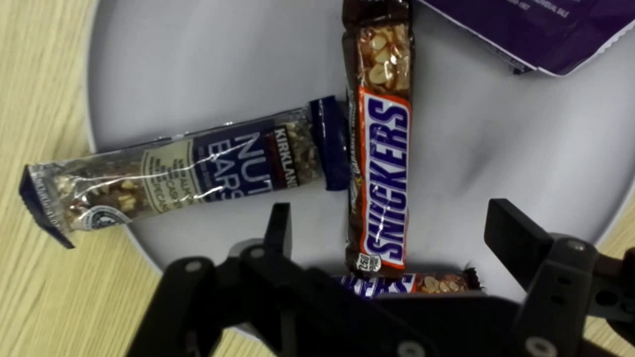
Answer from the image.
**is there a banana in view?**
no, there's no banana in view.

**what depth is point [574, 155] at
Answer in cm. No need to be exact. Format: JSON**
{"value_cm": 18}

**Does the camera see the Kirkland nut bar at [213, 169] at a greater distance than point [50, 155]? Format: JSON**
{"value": false}

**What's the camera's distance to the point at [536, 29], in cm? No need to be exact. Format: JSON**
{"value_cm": 14}

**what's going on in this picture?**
a black gripper is over a pale round plate on a light wooden surface, with snickers bars, a kirkland nut bar and a purple packet on or around the plate.

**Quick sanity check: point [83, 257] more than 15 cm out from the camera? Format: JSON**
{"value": true}

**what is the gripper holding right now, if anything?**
nothing, as far as i can see

